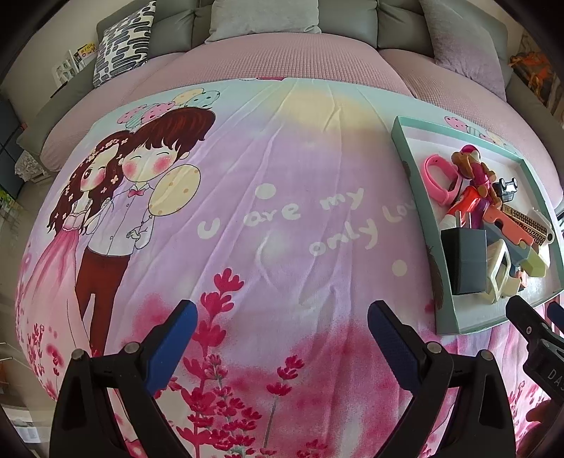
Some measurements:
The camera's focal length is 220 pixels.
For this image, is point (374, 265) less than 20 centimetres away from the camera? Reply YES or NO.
YES
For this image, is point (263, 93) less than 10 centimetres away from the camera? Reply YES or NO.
NO
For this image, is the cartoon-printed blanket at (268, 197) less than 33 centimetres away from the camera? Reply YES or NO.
YES
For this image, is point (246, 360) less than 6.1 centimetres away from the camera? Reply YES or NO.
NO
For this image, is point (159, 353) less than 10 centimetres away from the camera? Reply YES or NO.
YES
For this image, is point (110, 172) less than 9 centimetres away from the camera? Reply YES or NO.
NO
